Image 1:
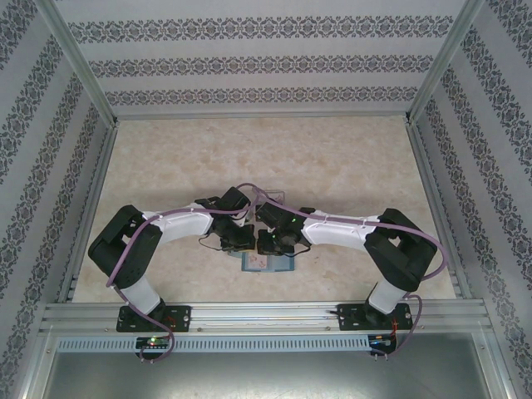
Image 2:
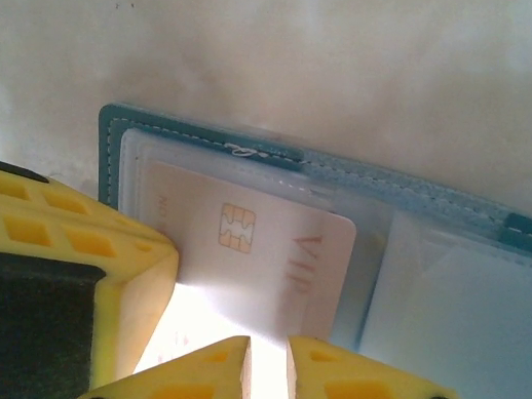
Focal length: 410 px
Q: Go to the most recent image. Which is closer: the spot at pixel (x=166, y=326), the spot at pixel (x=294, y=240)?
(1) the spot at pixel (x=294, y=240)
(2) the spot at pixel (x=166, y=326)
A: (1) the spot at pixel (x=294, y=240)
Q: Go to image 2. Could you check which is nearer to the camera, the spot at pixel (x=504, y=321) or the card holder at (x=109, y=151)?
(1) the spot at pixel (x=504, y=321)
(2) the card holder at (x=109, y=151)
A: (1) the spot at pixel (x=504, y=321)
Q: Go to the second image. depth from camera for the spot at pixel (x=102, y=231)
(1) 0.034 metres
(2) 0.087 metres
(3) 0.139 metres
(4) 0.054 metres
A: (2) 0.087 metres
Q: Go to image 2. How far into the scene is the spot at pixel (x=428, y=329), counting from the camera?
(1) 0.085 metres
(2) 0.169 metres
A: (1) 0.085 metres
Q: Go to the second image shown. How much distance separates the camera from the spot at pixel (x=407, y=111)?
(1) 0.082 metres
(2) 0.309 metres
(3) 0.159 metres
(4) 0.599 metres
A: (1) 0.082 metres
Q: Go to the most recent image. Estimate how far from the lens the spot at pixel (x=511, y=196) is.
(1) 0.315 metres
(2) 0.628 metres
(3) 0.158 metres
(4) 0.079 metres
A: (4) 0.079 metres
